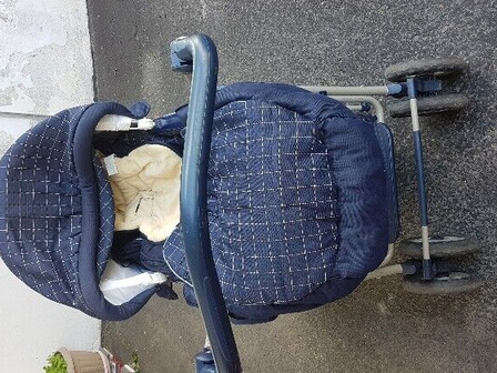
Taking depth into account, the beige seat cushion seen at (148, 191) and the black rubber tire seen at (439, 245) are 0.69 metres apart.
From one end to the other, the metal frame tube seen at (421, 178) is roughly 0.45 metres.
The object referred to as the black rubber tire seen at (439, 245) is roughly 0.19 metres long.
